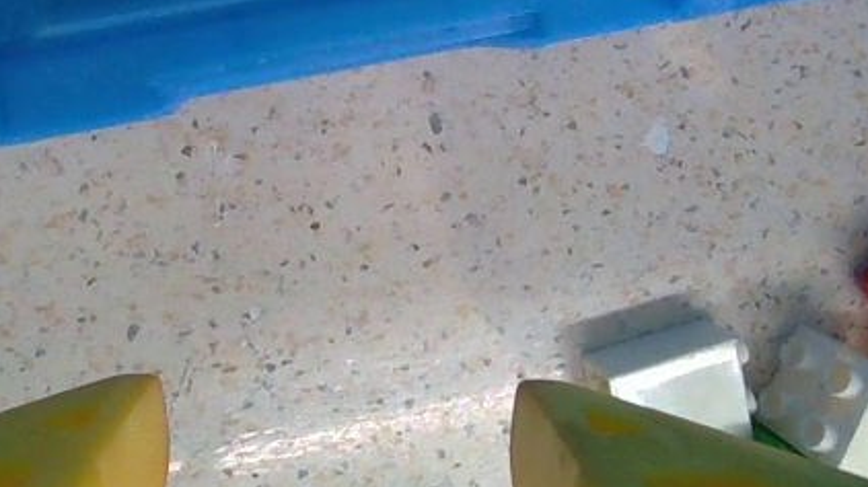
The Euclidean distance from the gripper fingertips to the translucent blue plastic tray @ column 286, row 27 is 7.6 cm.
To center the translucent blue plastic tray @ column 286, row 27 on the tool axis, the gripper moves 1.0 cm to the left and 2.2 cm up.
